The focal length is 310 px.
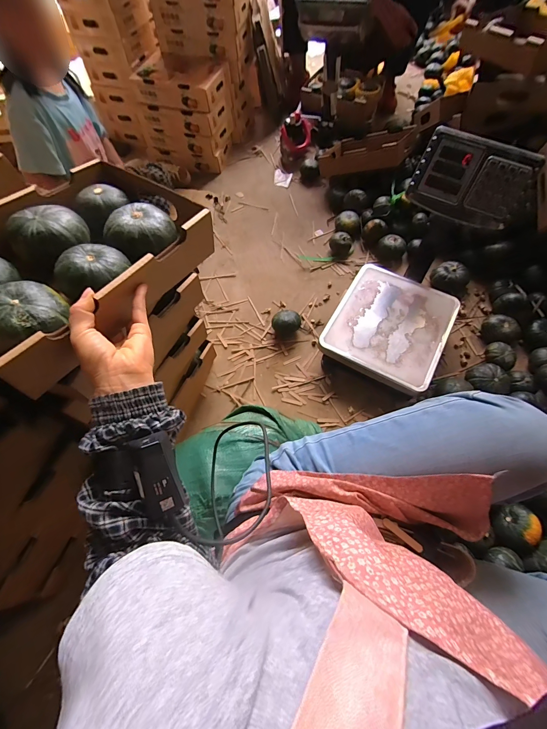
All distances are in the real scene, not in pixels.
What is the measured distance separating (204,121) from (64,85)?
1.432 feet

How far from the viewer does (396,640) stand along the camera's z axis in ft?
0.53

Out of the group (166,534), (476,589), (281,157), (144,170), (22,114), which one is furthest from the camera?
(281,157)

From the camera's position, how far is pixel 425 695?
0.471ft

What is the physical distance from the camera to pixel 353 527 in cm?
24.8

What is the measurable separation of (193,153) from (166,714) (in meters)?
1.46

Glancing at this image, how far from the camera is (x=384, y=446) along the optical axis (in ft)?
1.38

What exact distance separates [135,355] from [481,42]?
122.6 centimetres

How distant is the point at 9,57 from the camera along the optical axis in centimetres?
70.7

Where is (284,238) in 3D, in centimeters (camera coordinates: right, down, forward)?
(4.1, -44.5, 108.9)

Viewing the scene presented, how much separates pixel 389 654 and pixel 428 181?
2.756 ft

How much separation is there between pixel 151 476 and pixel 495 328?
3.129ft

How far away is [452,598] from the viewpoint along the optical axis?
0.21 m

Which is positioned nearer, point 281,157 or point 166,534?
point 166,534

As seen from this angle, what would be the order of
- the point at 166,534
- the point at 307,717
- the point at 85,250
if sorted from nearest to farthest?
the point at 307,717 < the point at 166,534 < the point at 85,250

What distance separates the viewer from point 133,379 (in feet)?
0.95

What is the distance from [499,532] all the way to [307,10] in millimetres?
1427

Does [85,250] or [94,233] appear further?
[94,233]

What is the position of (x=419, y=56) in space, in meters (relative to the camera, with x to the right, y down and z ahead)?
(0.654, -1.385, 1.385)

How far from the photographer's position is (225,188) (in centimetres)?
120.0

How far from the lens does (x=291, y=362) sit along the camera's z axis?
2.915ft

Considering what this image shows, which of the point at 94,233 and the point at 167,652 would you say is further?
the point at 94,233

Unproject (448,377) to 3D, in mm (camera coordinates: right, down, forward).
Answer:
(446, 34, 785)
